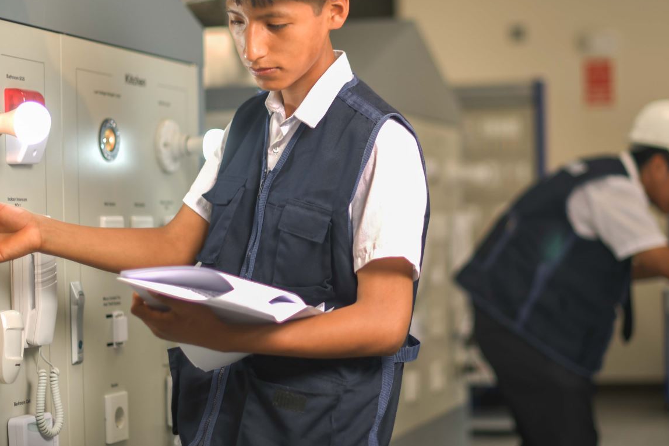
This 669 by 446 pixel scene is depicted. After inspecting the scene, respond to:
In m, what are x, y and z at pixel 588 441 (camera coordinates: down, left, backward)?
(0.64, -0.74, -2.83)

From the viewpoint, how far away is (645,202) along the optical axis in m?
2.80

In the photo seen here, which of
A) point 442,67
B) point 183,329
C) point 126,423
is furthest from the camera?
point 442,67

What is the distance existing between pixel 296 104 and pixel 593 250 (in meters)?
1.62

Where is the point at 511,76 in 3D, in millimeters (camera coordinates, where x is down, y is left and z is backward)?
(-1089, -1317, -7154)

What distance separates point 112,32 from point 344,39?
4.21 ft

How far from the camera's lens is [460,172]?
393 centimetres

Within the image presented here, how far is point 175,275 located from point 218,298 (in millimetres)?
78

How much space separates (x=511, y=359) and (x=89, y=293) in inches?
58.5

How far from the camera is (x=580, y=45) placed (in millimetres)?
6971

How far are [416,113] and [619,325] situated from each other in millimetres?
4146

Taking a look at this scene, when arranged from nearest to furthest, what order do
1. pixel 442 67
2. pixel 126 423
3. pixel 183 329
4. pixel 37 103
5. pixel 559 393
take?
pixel 183 329 < pixel 37 103 < pixel 126 423 < pixel 559 393 < pixel 442 67

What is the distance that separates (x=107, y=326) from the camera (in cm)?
190

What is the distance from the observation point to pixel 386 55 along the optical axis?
3.10 metres

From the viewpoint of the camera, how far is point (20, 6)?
64.7 inches

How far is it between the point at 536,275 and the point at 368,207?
167cm

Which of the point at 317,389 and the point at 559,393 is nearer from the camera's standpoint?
the point at 317,389

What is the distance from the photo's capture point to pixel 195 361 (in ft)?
4.45

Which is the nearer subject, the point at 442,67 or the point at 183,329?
the point at 183,329

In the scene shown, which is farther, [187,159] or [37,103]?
[187,159]

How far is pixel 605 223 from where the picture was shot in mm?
2787

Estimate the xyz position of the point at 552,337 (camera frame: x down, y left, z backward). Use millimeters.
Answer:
(341, -646, -2861)

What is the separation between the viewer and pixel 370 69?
2.99 metres
